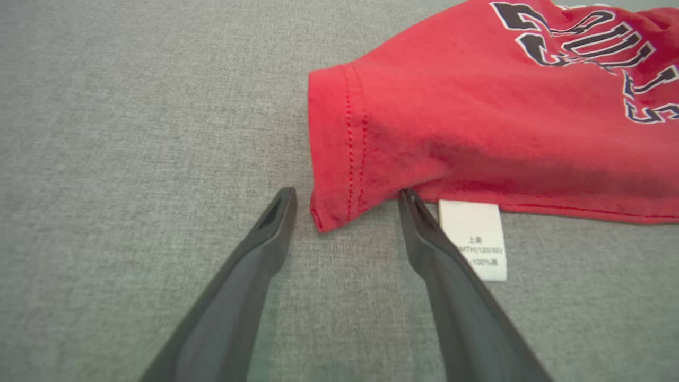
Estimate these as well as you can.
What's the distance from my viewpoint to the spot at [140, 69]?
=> 137 mm
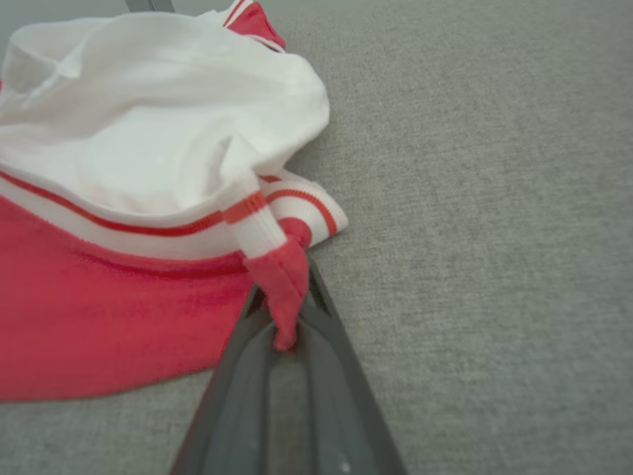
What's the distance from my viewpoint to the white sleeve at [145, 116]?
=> 111 mm
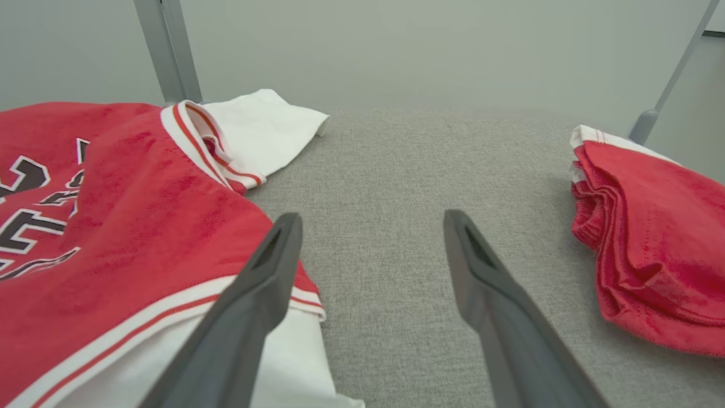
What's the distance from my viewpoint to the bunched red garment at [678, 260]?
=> 182 mm
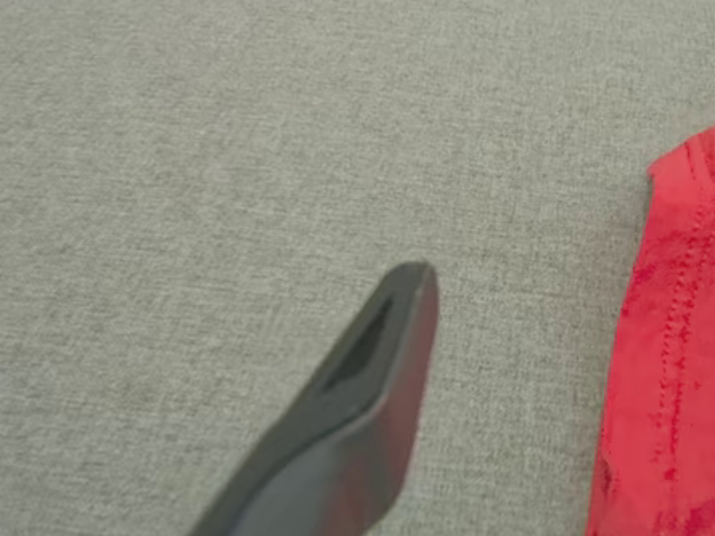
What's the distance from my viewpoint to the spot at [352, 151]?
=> 243 mm
